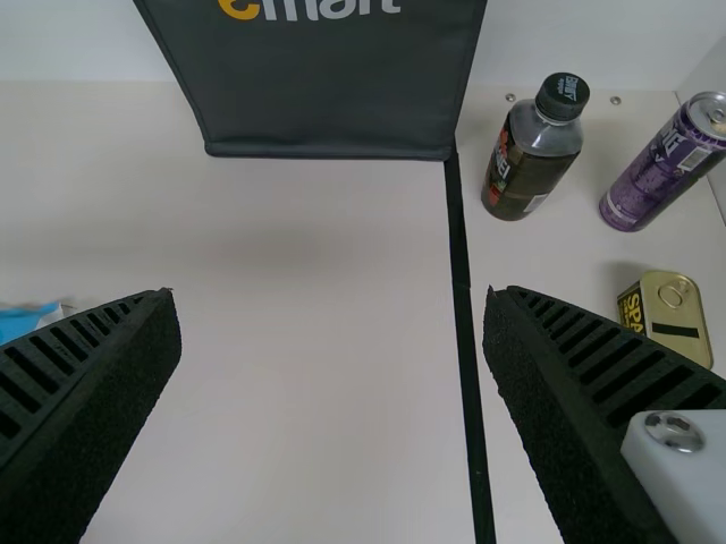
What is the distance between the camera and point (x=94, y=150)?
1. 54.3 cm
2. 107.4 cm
1
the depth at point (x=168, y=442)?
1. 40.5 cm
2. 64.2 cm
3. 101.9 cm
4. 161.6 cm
1
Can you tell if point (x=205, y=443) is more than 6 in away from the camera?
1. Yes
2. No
1
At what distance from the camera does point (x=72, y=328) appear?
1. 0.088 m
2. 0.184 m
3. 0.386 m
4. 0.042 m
1
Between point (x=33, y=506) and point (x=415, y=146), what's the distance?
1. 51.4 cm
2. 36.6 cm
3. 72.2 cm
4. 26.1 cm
1
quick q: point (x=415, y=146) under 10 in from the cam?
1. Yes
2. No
2
